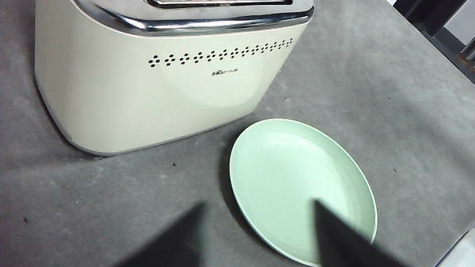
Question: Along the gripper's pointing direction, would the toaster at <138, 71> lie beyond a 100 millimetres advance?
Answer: yes

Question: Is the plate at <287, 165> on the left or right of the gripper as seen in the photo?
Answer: right

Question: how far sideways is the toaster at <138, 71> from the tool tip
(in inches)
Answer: left: 3.8 inches

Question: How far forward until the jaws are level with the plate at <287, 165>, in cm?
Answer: around 32.7 centimetres

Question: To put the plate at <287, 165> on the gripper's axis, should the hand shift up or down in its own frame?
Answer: down

